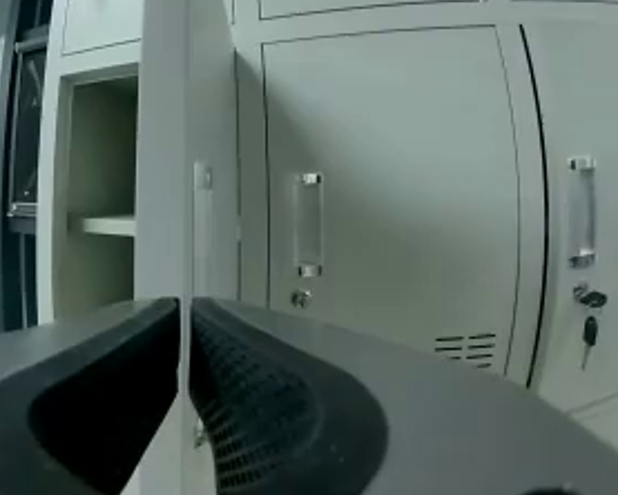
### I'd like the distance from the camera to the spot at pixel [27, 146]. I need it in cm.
109.8 cm.

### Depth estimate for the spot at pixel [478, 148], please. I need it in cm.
34.5 cm.

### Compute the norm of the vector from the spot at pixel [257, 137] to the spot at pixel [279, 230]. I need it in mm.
102 mm.

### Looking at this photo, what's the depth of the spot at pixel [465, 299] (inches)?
14.6 in.

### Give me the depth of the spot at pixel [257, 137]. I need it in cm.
34.5 cm.

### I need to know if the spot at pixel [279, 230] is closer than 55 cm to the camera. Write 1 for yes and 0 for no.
1

